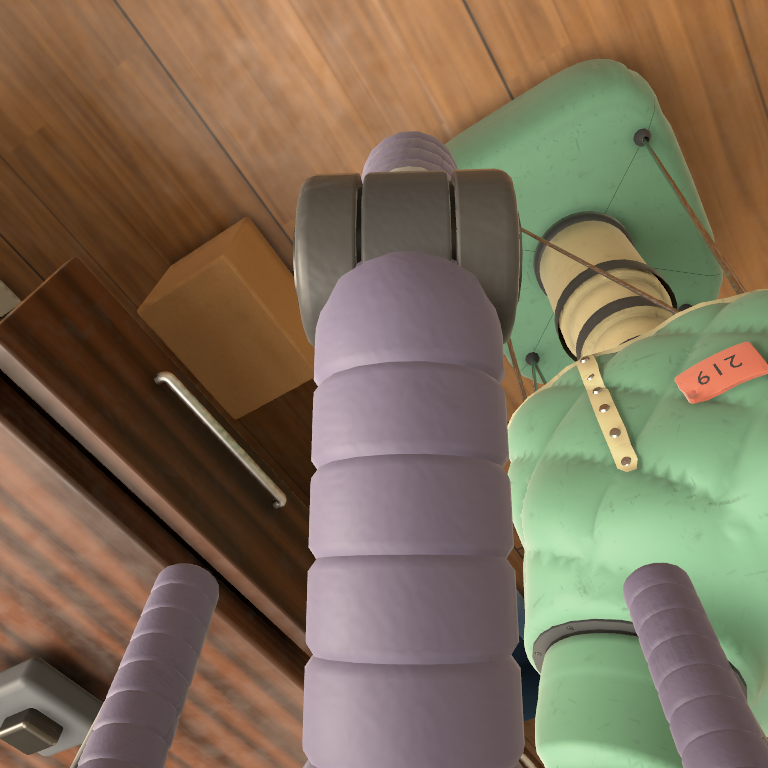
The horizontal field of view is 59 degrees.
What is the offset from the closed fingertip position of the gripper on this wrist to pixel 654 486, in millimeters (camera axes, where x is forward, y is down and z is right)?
(386, 61, 201)

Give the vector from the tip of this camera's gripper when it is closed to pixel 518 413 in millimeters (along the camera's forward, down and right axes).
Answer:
(557, 12, 131)

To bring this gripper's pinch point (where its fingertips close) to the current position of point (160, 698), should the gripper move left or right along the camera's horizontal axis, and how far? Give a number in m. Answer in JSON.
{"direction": "left", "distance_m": 0.046}

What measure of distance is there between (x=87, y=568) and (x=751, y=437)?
2.475 ft

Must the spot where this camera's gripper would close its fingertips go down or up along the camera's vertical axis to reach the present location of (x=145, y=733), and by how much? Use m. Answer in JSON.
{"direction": "down", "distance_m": 0.041}

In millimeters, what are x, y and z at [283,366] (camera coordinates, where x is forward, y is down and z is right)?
(1334, -35, -198)

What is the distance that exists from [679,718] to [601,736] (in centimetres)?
40.9

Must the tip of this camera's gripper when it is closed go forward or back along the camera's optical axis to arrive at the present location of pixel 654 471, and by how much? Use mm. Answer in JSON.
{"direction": "forward", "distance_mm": 397}

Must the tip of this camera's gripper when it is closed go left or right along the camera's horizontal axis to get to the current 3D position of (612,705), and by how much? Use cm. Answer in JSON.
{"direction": "right", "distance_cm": 15.6}

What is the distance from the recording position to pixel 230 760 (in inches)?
42.44

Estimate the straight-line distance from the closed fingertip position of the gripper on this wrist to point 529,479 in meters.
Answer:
0.511

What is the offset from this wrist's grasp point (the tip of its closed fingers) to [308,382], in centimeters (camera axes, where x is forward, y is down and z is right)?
(148.4, -2.1, -18.7)

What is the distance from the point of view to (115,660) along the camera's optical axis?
94.6 centimetres

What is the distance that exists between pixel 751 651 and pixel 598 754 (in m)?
0.150

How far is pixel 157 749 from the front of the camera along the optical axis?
0.377ft

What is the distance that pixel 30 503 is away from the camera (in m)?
0.788

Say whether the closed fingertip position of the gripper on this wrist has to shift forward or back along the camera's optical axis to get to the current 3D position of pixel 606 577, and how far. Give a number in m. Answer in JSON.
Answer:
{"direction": "forward", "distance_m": 0.388}

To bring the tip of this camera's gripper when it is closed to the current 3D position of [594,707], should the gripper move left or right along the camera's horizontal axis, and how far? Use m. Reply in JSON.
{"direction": "right", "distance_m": 0.145}

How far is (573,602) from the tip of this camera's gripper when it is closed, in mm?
448

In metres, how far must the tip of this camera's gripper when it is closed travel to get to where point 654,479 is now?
0.444
